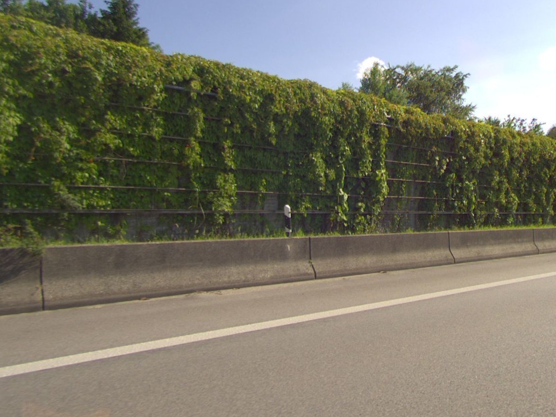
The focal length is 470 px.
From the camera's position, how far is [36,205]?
8935 millimetres

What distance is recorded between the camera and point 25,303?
712 centimetres

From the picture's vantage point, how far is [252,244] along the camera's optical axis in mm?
9381

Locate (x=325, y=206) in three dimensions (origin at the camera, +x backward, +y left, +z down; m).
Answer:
(-12.58, -1.28, -0.05)

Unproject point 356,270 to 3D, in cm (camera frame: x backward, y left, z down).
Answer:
(-1061, -179, 136)

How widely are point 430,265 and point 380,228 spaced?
91.1 inches

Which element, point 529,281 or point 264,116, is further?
point 264,116

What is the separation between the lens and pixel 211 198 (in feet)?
35.2

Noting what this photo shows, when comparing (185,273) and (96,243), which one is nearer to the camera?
(96,243)

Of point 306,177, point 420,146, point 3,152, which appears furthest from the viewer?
point 420,146

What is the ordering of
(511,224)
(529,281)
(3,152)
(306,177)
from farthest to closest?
(511,224), (306,177), (529,281), (3,152)

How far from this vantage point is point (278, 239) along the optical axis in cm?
973

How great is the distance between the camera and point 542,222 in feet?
62.5

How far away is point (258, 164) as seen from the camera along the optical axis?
11470 millimetres

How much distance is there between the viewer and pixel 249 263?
9.32 meters

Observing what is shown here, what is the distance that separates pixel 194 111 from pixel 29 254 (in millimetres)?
4457

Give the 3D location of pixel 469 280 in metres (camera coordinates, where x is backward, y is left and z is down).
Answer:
(-9.49, -4.01, 1.46)

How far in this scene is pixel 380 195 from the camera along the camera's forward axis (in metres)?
13.3

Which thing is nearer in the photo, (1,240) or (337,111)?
(1,240)

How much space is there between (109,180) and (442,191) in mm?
10570

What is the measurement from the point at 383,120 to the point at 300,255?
5531 millimetres

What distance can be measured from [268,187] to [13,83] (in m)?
5.46

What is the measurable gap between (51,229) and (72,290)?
2233mm
